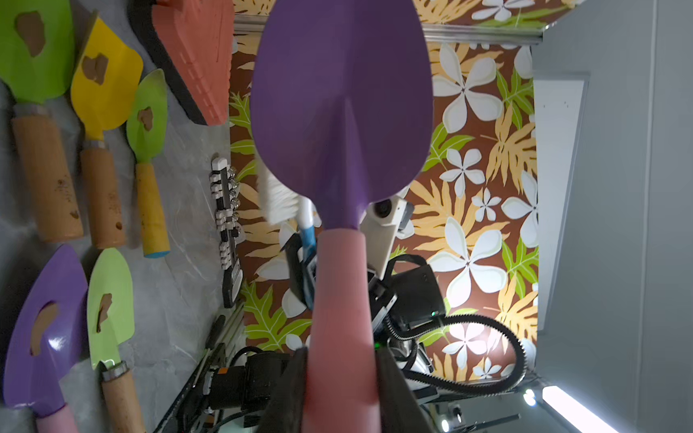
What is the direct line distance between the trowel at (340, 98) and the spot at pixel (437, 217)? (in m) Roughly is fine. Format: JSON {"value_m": 0.79}
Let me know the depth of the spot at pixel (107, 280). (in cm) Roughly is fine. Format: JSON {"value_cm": 25}
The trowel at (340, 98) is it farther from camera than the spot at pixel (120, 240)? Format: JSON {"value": false}
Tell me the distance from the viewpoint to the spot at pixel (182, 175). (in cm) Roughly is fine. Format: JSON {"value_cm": 42}
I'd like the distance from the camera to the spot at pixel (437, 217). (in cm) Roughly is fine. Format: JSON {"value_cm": 84}
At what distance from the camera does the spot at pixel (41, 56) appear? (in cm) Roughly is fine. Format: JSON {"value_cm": 19}
